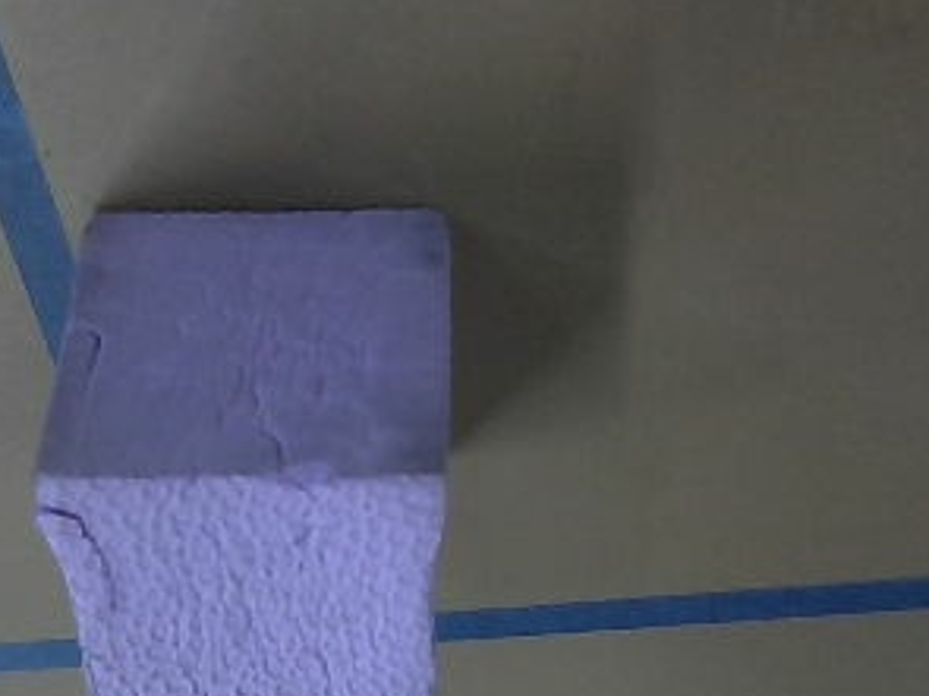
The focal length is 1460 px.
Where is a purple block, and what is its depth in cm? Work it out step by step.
Pixel: (253, 388)
Endpoints: (39, 469), (442, 469)
Span in pixels = 442 − 39 = 403 px
Actual span ≈ 5.4 cm
Depth = focal length × actual span / span in pixels = 1460 × 5.4 / 403 = 19.6 cm
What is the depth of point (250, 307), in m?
0.22
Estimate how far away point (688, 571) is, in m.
0.29
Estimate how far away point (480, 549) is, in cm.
29.3
